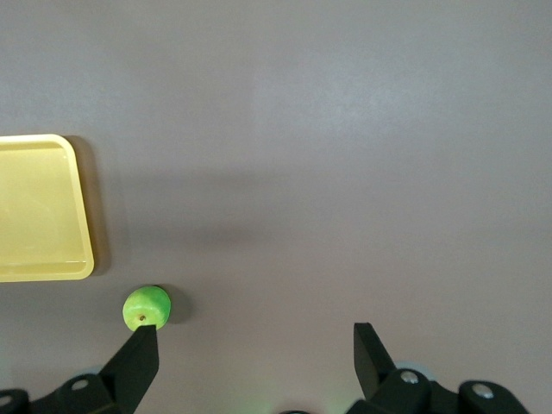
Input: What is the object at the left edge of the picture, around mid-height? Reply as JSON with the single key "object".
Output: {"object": "yellow tray"}
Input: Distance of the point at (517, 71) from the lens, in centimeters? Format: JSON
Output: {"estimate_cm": 53}
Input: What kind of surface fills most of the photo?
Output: It is a plain, smooth grey surface.
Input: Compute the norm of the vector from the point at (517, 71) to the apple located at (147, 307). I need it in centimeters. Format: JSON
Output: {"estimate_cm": 72}
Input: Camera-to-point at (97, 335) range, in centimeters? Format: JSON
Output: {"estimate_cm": 67}
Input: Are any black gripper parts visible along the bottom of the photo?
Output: Yes, black gripper parts can be seen along the bottom.
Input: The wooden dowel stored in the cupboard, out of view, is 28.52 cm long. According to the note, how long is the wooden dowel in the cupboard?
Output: 28.52 cm
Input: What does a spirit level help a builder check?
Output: It helps check whether a surface is perfectly horizontal or vertical.
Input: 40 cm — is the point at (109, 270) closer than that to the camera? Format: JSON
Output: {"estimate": false}
